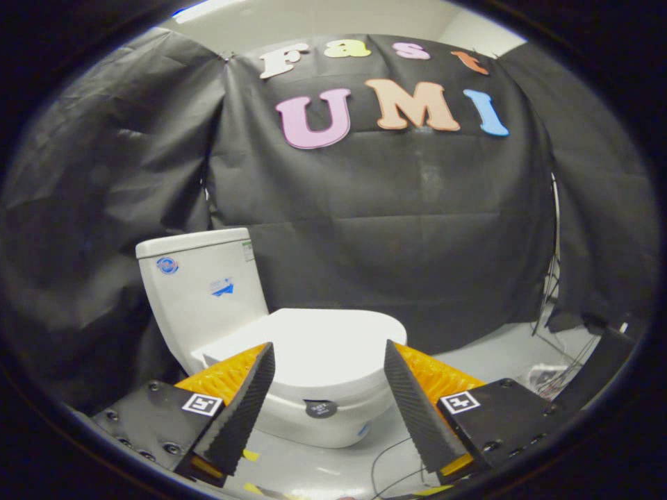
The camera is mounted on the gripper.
[INFO] point (495,128) z distance from camera: 0.632 m
[INFO] point (494,278) camera range: 0.735 m
[INFO] point (234,227) depth (from camera): 0.840 m
[INFO] point (285,176) camera depth: 0.804 m
[INFO] camera range to point (209,305): 0.496 m
[INFO] point (171,358) or point (498,344) farther away: Point (498,344)
